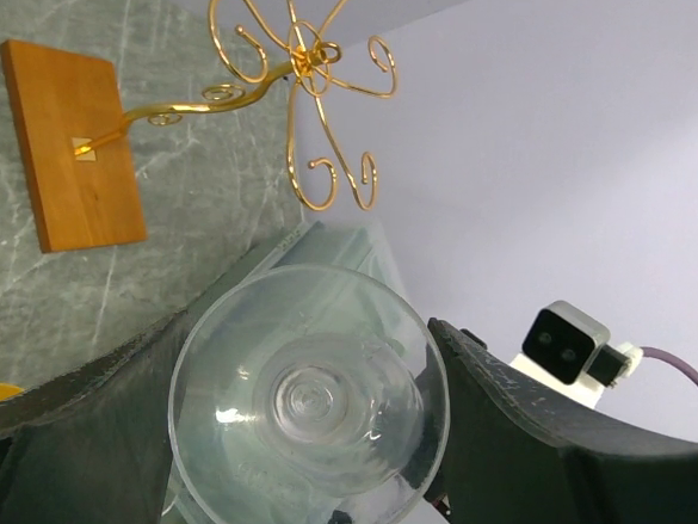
Tell me the distance from the viewpoint to the surface at (343, 400).
5.0 inches
Identify whichever of the surface at (613, 182) and the surface at (195, 449) lies farther from the camera.
the surface at (613, 182)
Checking: how far is the surface at (476, 45) from my camera right now?
32.9 inches
Could you tell me how far apart the surface at (613, 182) and the surface at (679, 94) really are?
5.4 inches
Compared with the surface at (679, 94), is the surface at (229, 392) closer to the camera?
yes
